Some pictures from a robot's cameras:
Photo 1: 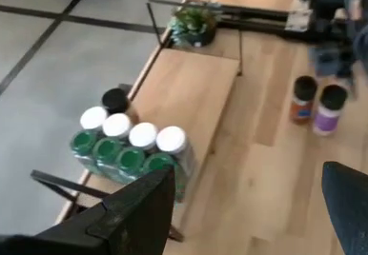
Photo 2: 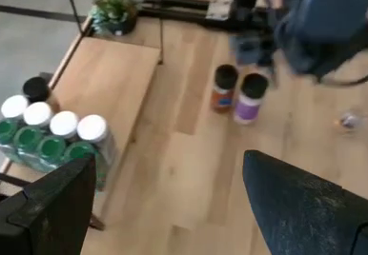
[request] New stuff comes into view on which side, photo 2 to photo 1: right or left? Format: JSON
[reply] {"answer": "left"}
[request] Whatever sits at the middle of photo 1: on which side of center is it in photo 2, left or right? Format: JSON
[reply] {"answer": "left"}
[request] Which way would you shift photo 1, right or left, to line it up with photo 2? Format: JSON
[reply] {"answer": "left"}
